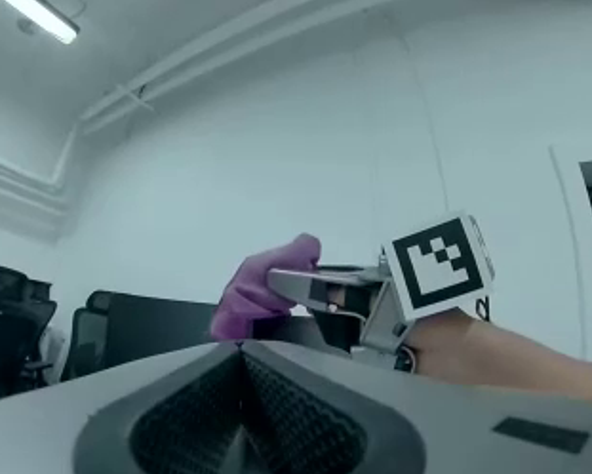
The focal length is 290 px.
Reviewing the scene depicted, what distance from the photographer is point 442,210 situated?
125.8 cm

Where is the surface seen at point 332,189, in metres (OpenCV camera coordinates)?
(0.194, -0.248, 1.514)

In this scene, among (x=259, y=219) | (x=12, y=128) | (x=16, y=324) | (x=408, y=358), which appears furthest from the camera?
(x=12, y=128)

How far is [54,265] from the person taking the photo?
260.2cm

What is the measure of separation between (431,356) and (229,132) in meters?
2.042

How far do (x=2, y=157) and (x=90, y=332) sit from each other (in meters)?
2.118

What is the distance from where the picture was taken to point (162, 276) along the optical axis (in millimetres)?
1895

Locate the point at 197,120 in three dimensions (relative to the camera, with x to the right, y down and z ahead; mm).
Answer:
(-814, -977, 2181)

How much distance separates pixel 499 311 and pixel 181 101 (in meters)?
2.782

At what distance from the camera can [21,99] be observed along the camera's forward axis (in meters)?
2.019

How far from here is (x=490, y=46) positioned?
1.281 meters

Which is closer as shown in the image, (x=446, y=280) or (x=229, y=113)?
(x=446, y=280)

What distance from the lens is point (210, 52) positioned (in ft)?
5.876

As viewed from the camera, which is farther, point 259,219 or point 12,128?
point 12,128

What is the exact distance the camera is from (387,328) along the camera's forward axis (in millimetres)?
213

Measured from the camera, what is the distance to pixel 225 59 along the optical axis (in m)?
1.748

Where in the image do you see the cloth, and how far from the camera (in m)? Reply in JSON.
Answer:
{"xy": [259, 284], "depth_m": 0.301}

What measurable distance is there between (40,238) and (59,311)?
866mm
